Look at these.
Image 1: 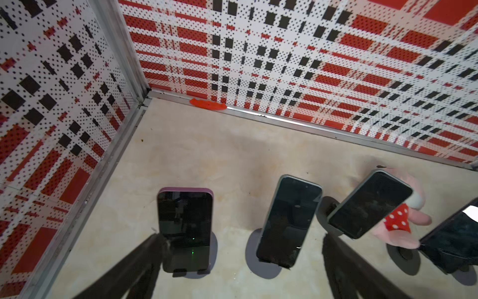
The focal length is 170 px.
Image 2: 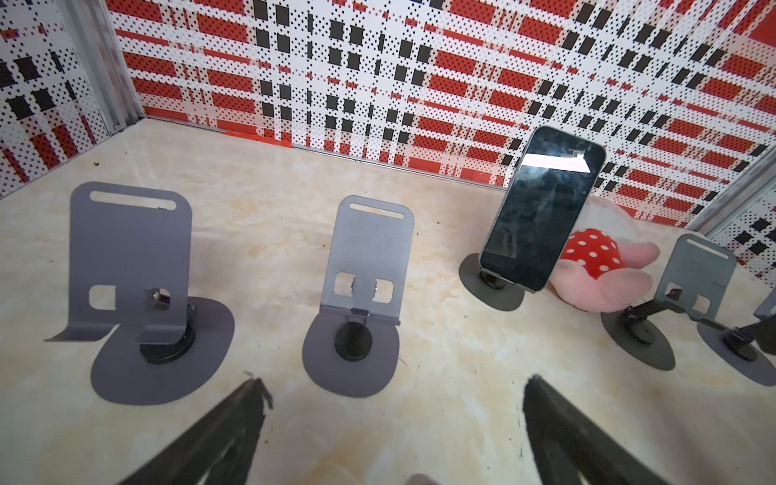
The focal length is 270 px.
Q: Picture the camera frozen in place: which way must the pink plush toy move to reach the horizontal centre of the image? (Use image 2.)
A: left
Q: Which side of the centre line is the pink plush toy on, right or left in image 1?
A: right
